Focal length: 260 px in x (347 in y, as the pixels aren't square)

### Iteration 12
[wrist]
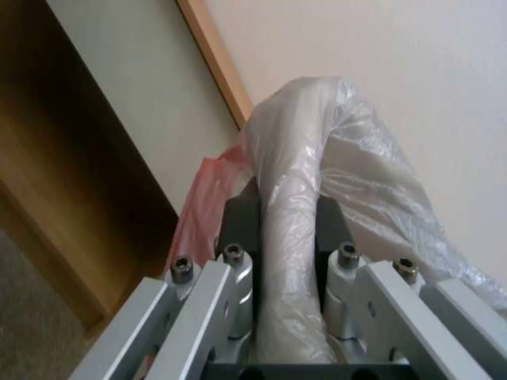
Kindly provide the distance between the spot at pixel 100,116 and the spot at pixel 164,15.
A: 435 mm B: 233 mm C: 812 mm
A
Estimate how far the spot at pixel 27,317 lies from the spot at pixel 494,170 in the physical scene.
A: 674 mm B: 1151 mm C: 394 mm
B
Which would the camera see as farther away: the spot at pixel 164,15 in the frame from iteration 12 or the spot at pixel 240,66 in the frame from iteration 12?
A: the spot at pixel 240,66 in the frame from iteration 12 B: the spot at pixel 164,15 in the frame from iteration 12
A

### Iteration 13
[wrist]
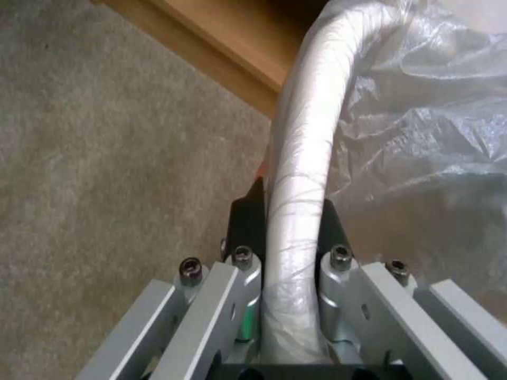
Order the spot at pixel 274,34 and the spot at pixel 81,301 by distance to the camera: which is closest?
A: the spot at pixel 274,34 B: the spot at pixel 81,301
B
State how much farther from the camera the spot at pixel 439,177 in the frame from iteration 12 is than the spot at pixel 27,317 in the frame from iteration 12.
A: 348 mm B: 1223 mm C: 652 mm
A
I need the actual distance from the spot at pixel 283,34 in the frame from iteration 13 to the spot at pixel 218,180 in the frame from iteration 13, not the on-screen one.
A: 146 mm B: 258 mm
B
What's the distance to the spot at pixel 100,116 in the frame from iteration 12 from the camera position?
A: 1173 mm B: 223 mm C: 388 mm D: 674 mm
D
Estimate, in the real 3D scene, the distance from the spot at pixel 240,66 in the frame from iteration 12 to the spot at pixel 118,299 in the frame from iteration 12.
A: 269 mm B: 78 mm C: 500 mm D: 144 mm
C
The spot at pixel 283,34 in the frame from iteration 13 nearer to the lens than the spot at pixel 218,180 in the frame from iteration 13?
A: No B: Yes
A
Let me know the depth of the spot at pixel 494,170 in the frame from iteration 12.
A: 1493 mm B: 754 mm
B
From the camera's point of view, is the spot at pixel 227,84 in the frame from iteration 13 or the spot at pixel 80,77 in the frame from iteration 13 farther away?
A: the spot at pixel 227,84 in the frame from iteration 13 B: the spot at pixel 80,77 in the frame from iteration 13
A
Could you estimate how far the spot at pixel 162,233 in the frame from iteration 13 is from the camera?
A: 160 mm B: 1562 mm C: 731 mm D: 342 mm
D
